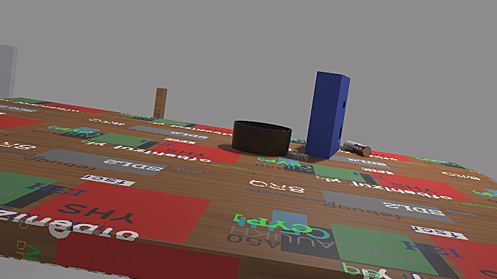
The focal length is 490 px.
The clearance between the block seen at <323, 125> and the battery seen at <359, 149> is 0.3 in.
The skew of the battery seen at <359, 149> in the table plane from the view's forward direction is 23°.
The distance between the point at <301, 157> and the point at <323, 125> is 3.7 in.
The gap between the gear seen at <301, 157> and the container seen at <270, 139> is 0.3 in.
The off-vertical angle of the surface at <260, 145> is 3°.
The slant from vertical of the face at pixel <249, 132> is 2°.
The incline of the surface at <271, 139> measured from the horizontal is 88°.
